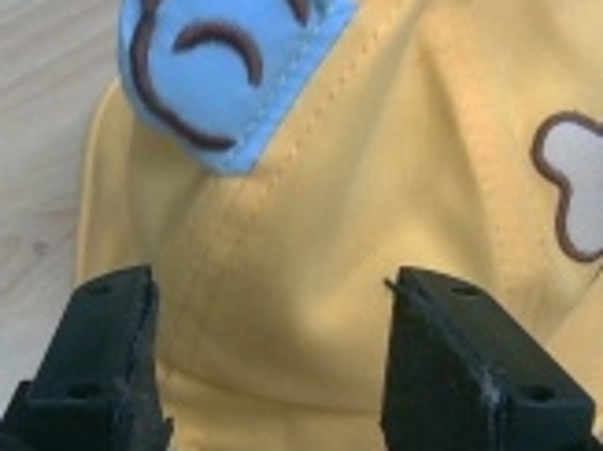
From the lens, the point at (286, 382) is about 7.4 inches away.
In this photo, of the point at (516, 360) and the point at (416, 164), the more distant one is the point at (416, 164).
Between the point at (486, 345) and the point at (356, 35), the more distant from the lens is the point at (356, 35).
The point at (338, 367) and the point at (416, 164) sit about 1.9 inches from each other.
